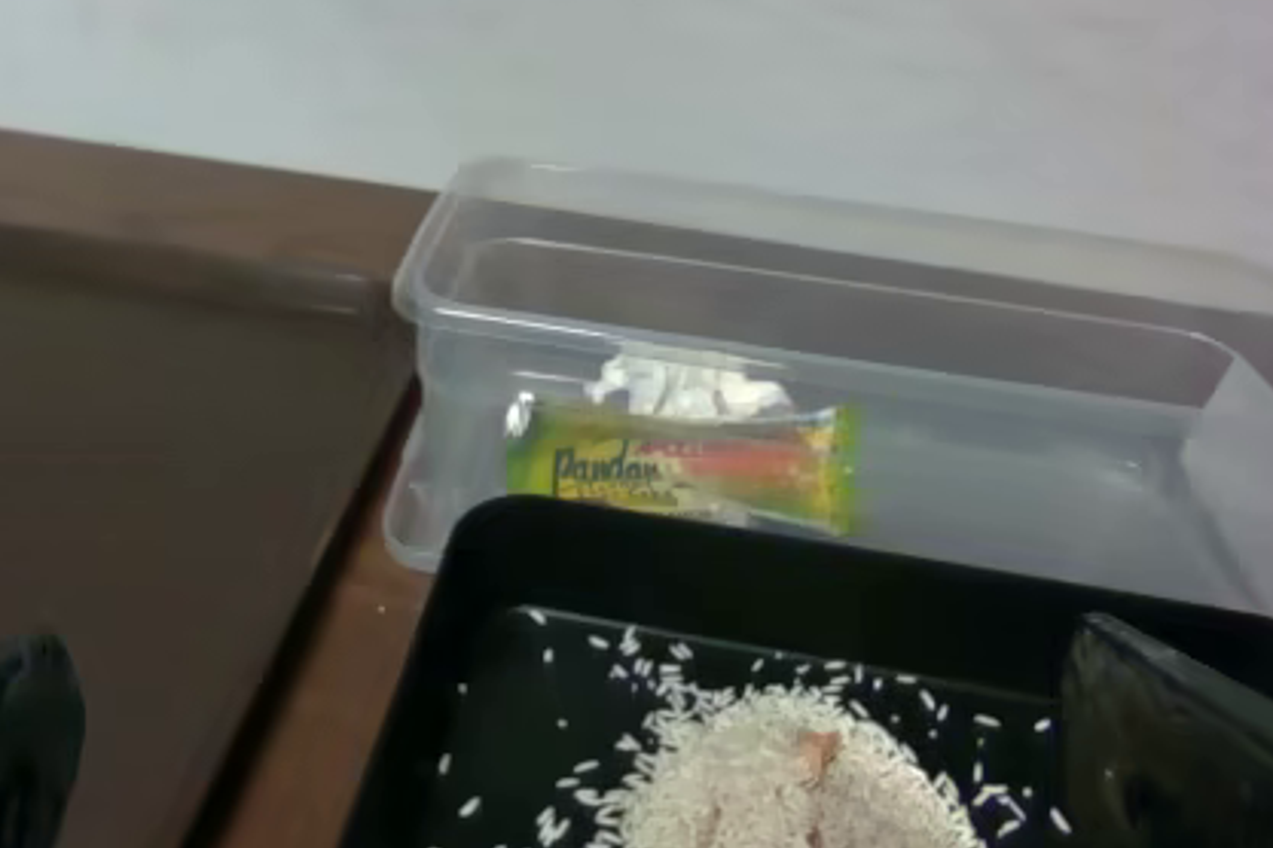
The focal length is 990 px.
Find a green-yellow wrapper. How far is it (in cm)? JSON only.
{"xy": [749, 471], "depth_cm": 36.0}
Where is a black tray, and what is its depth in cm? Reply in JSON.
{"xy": [776, 599], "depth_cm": 30.6}
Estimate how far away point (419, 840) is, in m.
0.251
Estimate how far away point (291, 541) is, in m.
0.341
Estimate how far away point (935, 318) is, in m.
0.398
